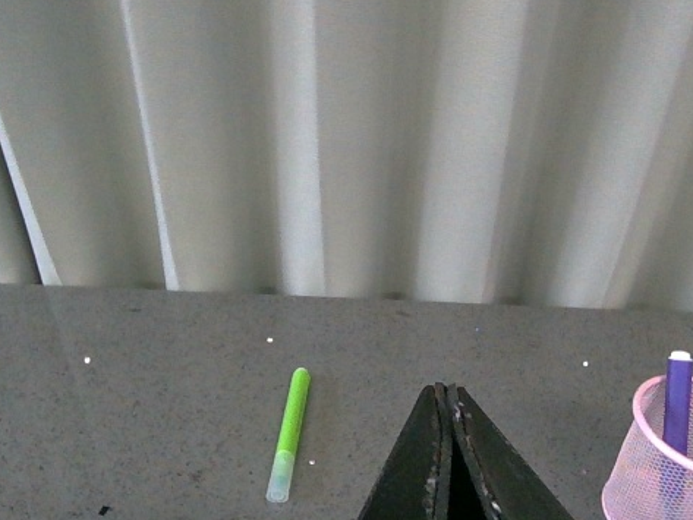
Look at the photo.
Operator: What's the as-the-crow-flies distance from the surface at (243, 491) to the surface at (604, 232) in meters? Answer in a sentence.
Robot: As the crow flies, the surface at (243, 491) to the surface at (604, 232) is 0.430 meters.
Operator: I need the depth offset of the surface at (274, 238) relative to the surface at (264, 22), please. [meters] Answer in a sentence.
Robot: Compared with the surface at (264, 22), the surface at (274, 238) is farther from the lens by 0.120 meters.
Operator: How much further from the lens than the surface at (243, 491) is the surface at (18, 249) in meters? Answer in a sentence.
Robot: The surface at (18, 249) is farther from the camera than the surface at (243, 491) by 0.234 meters.
Operator: What is the depth value of the surface at (605, 303) in meters? Answer in a sentence.
Robot: The z-distance from the camera to the surface at (605, 303) is 0.636 meters.
Operator: How far away from the viewer does the surface at (431, 158) sit in meters? Answer in a sentence.
Robot: The camera is separated from the surface at (431, 158) by 0.577 meters.
Operator: Looking at this photo, what's the depth of the surface at (604, 232) in meters? Answer in a sentence.
Robot: The image puts the surface at (604, 232) at a depth of 0.592 meters.
